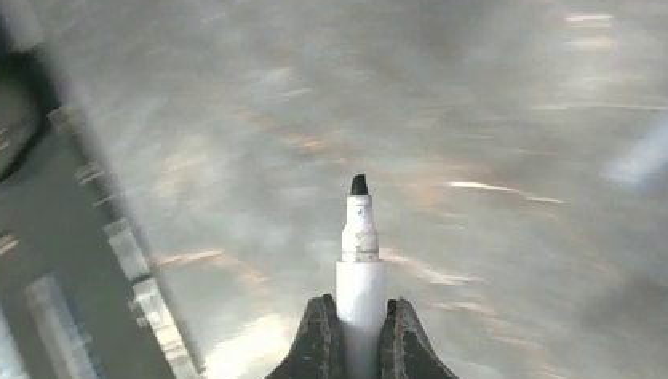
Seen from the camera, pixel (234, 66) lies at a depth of 28.7 cm.
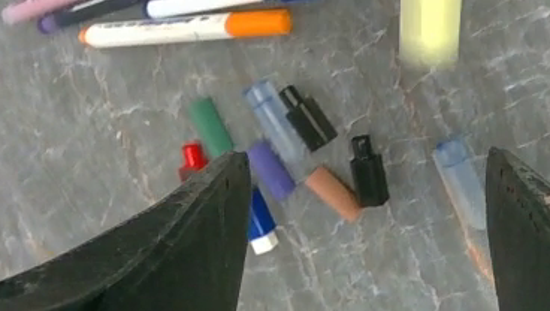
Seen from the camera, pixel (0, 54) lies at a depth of 40.6 cm.
